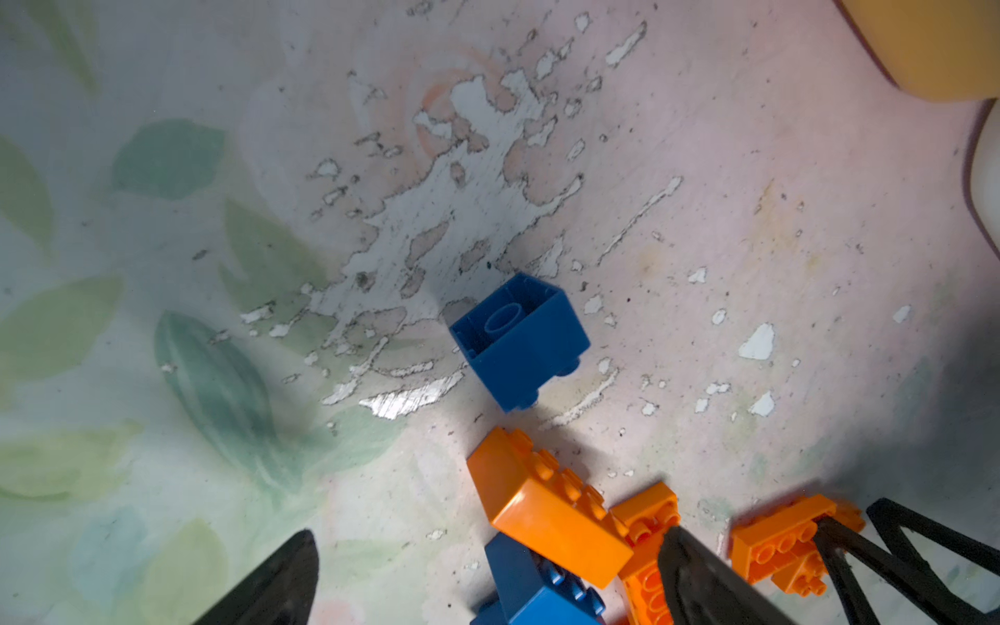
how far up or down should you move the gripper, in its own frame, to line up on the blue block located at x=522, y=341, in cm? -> up by 4.5
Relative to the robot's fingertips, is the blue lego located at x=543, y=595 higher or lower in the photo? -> lower
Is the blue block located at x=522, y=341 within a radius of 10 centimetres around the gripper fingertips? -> yes
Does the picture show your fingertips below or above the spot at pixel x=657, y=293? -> below
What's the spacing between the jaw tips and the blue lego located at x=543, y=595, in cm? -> 5.4
